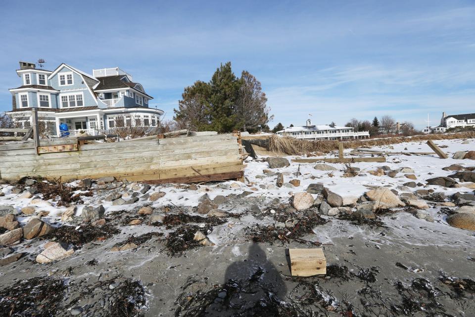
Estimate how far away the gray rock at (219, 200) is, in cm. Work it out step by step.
Edges: (213, 199), (228, 199)
True size ≈ 32.9 cm
Size in pixels = 228 − 213 = 15 px
Focal length ≈ 240 px
Depth = focal length × true size ÷ size in pixels = 240 × 32.9 ÷ 15 = 526.4 cm
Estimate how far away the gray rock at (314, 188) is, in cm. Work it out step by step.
Edges: (306, 188), (323, 188)
True size ≈ 39.6 cm
Size in pixels = 323 − 306 = 17 px
Depth = focal length × true size ÷ size in pixels = 240 × 39.6 ÷ 17 = 559.1 cm
